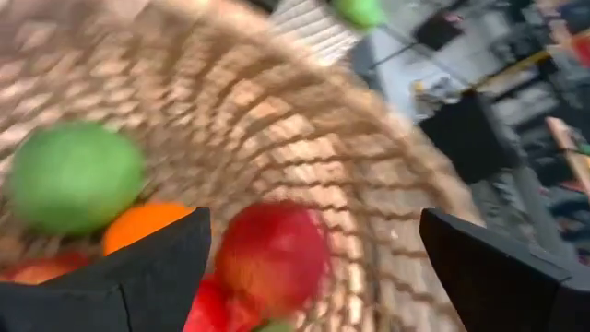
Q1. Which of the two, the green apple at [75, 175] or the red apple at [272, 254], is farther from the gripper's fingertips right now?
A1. the green apple

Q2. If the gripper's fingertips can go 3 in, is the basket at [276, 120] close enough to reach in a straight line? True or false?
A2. false

